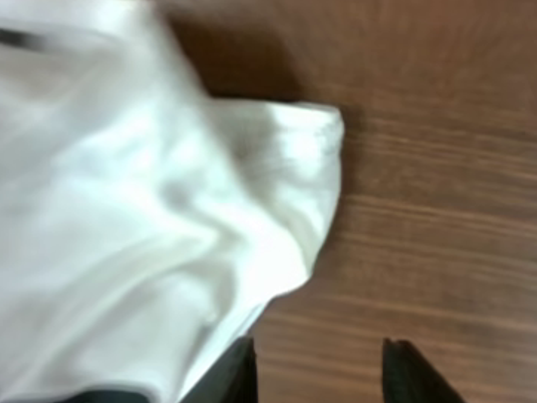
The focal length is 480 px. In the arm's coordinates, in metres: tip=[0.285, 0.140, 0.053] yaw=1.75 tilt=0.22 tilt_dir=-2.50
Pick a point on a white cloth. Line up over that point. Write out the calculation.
White cloth: at (100, 206)
Where the gripper would land: (351, 245)
Offset right in the picture ≈ -0.079 m
Offset up in the picture ≈ 0.014 m
Picture right, in the arm's axes = (cos(yaw), sin(yaw)) = (cos(1.75), sin(1.75)) = (-0.178, 0.984)
Picture up, in the arm's axes = (-sin(yaw), cos(yaw)) = (-0.984, -0.178)
Move = offset right × picture right + offset up × picture up = -0.079 × (-0.178, 0.984) + 0.014 × (-0.984, -0.178) = (0.000, -0.080) m
Target = tip + move = (0.285, 0.140) + (0.000, -0.080) = (0.285, 0.060) m
Length of the move = √(0.000² + (-0.080)²) = 0.080 m
Lined up before the move (within 0.02 m)? 0.080 ≥ 0.02, so no
